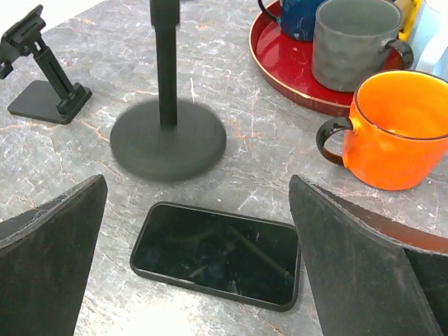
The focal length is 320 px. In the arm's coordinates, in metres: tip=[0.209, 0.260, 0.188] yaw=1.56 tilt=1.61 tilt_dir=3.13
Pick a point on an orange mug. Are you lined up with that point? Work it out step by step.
Orange mug: pixel (407, 117)
Going straight down, the gripper lands at: (226, 294)
Gap right in the image: about 0.196 m
Gap up in the image: about 0.150 m
Image right, in the arm's axes = (cos(yaw), sin(yaw)) = (cos(1.56), sin(1.56)) = (0.011, 1.000)
Image up, in the arm's axes = (-sin(yaw), cos(yaw)) = (-1.000, 0.011)
Move = gap right * image right + gap up * image up = 0.196 * (0.011, 1.000) + 0.150 * (-1.000, 0.011) = (-0.148, 0.198) m
Goal = tip + move = (0.209, 0.260) + (-0.148, 0.198) = (0.061, 0.458) m
Distance to move = sqrt((-0.148)^2 + 0.198^2) = 0.247 m
Lined up (within 0.02 m)? 0.247 >= 0.02, so no
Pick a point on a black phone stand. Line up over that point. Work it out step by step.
Black phone stand: pixel (53, 101)
Going straight down, the gripper lands at: (226, 294)
Gap right in the image: about -0.236 m
Gap up in the image: about 0.272 m
Image right, in the arm's axes = (cos(yaw), sin(yaw)) = (cos(1.56), sin(1.56)) = (0.011, 1.000)
Image up, in the arm's axes = (-sin(yaw), cos(yaw)) = (-1.000, 0.011)
Move = gap right * image right + gap up * image up = -0.236 * (0.011, 1.000) + 0.272 * (-1.000, 0.011) = (-0.275, -0.233) m
Goal = tip + move = (0.209, 0.260) + (-0.275, -0.233) = (-0.066, 0.027) m
Distance to move = sqrt((-0.275)^2 + (-0.233)^2) = 0.360 m
Lined up to begin with (within 0.02 m)? 0.360 >= 0.02, so no
